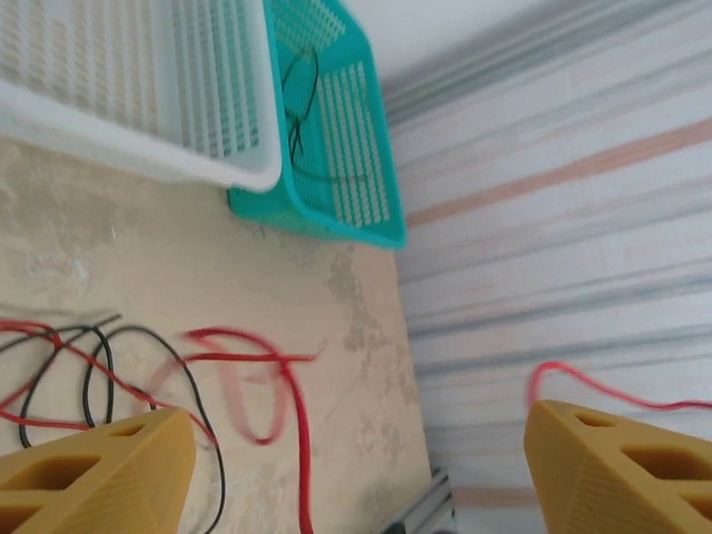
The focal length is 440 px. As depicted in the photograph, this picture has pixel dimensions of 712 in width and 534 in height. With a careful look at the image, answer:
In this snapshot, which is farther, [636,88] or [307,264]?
[636,88]

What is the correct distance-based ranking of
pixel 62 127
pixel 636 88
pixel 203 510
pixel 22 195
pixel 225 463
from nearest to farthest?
pixel 62 127, pixel 22 195, pixel 203 510, pixel 225 463, pixel 636 88

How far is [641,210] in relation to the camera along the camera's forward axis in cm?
68.7

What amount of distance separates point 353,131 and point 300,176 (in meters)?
0.115

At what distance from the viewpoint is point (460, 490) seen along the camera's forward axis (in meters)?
0.777

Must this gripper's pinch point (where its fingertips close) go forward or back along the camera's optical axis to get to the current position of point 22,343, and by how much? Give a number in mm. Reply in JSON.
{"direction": "forward", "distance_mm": 178}

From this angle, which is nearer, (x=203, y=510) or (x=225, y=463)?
(x=203, y=510)

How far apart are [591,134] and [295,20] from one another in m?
0.522

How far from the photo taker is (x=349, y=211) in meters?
0.625

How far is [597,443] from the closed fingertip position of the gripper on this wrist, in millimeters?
46

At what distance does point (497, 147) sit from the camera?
81.6cm

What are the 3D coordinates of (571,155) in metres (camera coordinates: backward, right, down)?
(-0.750, 0.383, -0.190)

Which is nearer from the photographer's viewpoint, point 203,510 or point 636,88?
point 203,510

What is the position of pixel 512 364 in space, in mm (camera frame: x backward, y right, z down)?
(-758, 282, 176)

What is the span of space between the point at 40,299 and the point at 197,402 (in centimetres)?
14.8

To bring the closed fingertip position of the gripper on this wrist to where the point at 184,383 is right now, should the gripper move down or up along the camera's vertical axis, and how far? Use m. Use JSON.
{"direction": "down", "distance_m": 0.067}

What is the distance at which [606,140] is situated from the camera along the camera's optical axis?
0.724m

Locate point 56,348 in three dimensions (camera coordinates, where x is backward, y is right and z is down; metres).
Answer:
(-0.284, -0.196, 0.056)

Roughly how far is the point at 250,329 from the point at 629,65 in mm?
749

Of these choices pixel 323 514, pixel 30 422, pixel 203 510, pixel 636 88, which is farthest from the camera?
pixel 636 88

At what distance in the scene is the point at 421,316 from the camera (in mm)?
852

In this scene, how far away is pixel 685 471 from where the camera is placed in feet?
0.223

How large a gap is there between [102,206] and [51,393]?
14.3 centimetres

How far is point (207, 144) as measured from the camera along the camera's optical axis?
15.54 inches

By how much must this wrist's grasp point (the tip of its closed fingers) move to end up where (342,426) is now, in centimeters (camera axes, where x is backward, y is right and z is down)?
(-45.2, -1.3, 17.1)

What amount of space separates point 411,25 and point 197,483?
0.799 meters

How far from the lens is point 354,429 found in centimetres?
57.0
